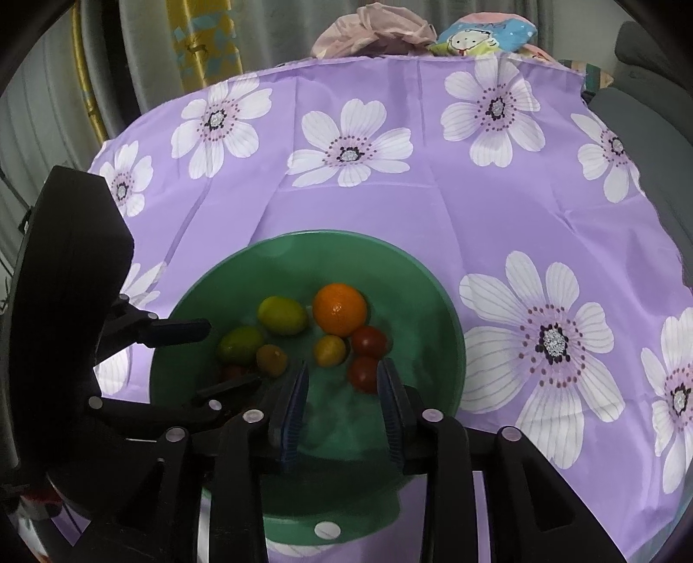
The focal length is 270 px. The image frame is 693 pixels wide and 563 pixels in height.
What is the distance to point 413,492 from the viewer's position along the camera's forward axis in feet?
0.48

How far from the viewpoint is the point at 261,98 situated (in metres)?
0.41

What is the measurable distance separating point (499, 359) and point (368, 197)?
10.88 inches

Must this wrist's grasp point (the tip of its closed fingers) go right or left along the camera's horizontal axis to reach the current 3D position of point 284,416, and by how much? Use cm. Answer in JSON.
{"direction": "left", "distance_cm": 2.0}

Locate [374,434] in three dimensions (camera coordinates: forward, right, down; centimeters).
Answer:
(17.6, 2.1, 10.0)

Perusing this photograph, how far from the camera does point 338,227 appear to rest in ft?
1.07

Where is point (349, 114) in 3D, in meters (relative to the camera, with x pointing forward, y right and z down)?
(0.438, 0.008, -0.362)

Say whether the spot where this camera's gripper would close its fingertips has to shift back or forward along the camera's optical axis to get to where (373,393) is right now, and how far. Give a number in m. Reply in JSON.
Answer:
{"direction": "forward", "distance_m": 0.058}

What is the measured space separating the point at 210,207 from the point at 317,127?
0.846 ft

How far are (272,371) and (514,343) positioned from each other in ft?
0.72

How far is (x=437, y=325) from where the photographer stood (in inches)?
6.40

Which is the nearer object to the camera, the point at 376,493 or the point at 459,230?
the point at 376,493

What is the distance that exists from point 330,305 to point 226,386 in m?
0.11

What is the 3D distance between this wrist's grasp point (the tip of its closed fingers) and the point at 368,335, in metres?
0.08

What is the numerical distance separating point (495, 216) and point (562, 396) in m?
0.27

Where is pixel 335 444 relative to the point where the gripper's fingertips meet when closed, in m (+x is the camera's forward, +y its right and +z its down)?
(0.046, -0.009, 0.071)

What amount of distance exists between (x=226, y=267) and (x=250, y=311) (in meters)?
0.05

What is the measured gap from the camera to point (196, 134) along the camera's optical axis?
0.43m

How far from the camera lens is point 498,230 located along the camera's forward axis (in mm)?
318

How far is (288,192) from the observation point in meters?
0.40

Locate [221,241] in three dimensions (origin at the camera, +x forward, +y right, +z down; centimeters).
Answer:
(33.6, -17.1, -7.7)

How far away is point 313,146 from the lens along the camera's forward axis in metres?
0.47

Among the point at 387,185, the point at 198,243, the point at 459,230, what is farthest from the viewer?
the point at 387,185

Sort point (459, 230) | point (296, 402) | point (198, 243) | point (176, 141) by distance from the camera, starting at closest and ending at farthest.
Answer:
point (296, 402), point (459, 230), point (198, 243), point (176, 141)

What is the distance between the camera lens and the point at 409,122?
43.3cm

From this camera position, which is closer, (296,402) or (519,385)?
(296,402)

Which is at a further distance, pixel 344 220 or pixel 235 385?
pixel 344 220
